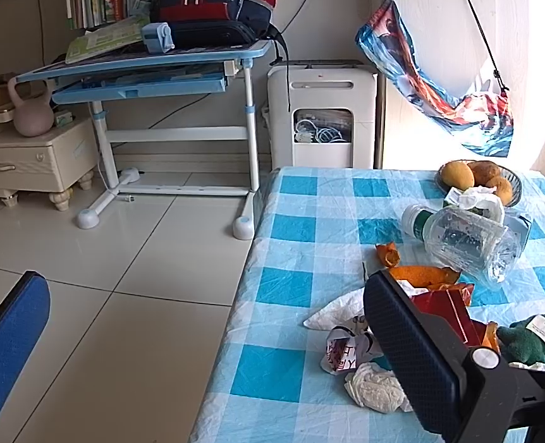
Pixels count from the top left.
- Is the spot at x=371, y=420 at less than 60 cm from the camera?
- Yes
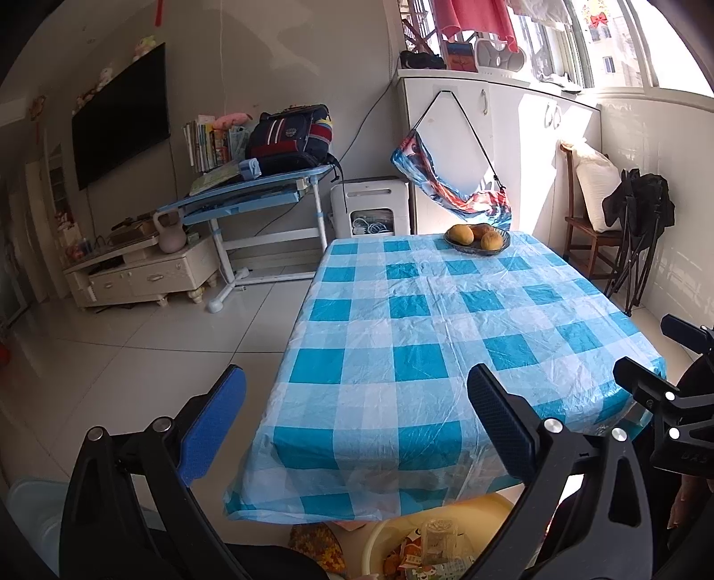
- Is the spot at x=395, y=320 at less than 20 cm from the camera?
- No
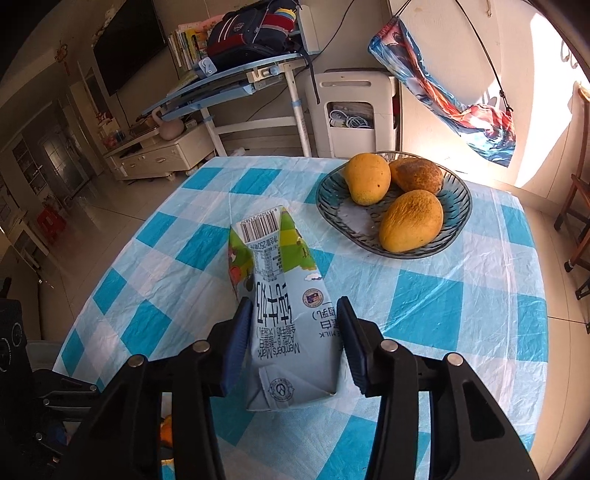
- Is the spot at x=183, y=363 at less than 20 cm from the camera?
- Yes
